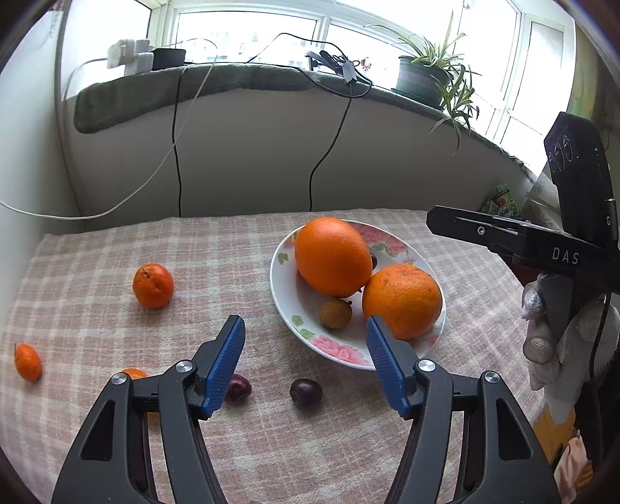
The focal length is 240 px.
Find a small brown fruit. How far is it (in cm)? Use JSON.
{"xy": [336, 312], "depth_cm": 19.3}
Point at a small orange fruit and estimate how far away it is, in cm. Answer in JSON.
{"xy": [399, 293], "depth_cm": 17.2}
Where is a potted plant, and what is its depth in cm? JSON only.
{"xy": [448, 76], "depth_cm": 29.1}
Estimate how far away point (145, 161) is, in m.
0.31
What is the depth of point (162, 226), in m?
0.26
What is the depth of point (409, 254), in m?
0.26
